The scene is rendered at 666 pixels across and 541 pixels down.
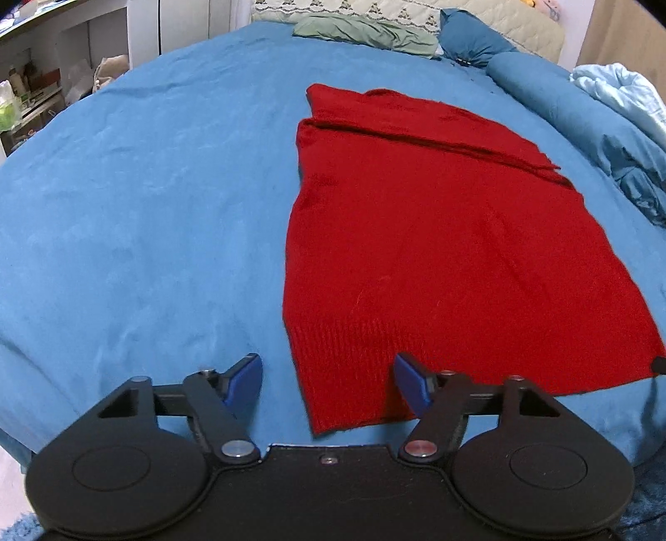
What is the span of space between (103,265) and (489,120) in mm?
654

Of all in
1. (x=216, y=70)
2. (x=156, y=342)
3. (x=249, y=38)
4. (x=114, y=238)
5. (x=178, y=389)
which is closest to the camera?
(x=178, y=389)

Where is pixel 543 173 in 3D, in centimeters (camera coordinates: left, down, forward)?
(-34.1, -16.6, 37.1)

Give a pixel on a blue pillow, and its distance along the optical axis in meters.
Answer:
(475, 37), 1.065 meters

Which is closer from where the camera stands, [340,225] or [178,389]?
[178,389]

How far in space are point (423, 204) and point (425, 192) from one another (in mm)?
23

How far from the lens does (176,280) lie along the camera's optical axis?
179 mm

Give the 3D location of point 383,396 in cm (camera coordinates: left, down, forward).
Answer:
(-2.8, 6.1, 14.7)

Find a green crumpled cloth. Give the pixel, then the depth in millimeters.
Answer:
(366,33), 1000 millimeters

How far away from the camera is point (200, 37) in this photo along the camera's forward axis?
3.170 feet

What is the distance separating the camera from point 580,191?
0.396 metres

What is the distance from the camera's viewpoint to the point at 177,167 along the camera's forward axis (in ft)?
0.840

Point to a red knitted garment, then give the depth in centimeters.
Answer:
(437, 232), 24.3 centimeters

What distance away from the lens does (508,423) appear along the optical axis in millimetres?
61

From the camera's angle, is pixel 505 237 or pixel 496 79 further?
pixel 496 79

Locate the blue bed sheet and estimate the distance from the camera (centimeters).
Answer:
(145, 207), 21.6 centimeters

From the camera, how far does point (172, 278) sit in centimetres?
18.0

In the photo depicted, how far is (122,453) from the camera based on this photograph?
0.047 m

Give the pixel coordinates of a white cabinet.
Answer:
(50, 83)

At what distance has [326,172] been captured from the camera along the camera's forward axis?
27.5cm

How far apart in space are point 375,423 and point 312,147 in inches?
10.76

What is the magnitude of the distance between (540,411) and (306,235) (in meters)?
0.184
